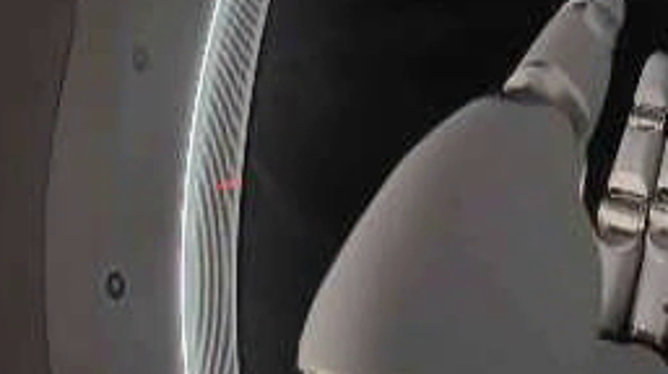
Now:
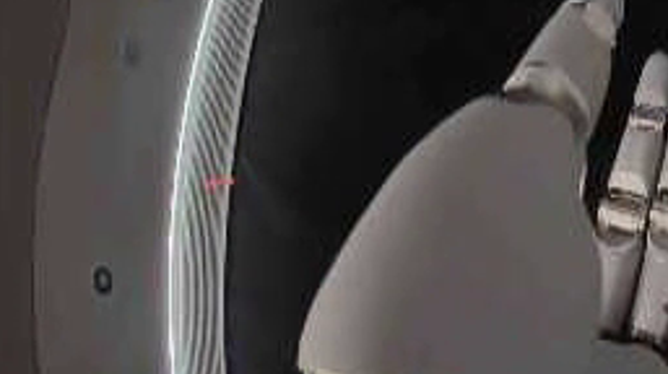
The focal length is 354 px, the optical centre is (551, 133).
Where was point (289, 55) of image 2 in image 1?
[297, 57]
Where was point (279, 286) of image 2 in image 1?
[290, 288]
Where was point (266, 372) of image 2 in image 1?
[278, 372]
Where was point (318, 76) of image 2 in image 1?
[325, 78]
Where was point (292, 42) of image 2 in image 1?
[299, 44]
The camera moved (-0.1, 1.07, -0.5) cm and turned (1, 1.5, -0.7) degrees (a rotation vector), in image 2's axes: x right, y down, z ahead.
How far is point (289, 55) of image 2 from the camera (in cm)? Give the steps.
In image 1: (297, 57)
Lens distortion: too large to triangulate
Depth by eye ≈ 100.9 cm
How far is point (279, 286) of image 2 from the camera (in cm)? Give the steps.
In image 1: (290, 288)
Lens distortion: too large to triangulate
Depth by eye ≈ 82.7 cm
